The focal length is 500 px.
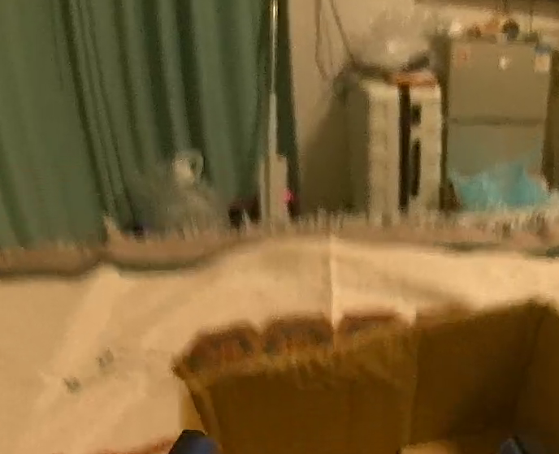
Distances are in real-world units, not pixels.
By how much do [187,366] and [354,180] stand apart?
158.9 cm

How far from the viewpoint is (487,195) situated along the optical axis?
1.42 meters

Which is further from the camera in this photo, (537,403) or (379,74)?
(379,74)

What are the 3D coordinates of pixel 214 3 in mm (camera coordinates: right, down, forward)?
(-285, -920, 1909)

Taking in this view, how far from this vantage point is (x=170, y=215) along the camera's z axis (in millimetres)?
1645

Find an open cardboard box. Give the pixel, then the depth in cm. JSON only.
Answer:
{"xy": [325, 415], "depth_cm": 25.9}

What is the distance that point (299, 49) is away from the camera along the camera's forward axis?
1942 millimetres

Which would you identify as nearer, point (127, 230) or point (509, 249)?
point (509, 249)

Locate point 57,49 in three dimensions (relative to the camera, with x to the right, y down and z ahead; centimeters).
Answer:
(-91.1, -74.3, 181.6)

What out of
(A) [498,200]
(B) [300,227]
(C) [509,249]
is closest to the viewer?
(C) [509,249]

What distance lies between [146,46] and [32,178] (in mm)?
742

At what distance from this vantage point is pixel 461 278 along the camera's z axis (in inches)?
17.35

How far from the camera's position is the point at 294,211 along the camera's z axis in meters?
2.21

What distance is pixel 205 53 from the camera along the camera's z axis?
77.24 inches

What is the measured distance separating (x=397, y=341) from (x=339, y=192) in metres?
1.93

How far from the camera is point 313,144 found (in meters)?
2.09

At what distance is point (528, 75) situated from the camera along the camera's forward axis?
5.202 feet

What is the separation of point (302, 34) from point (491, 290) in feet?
5.62
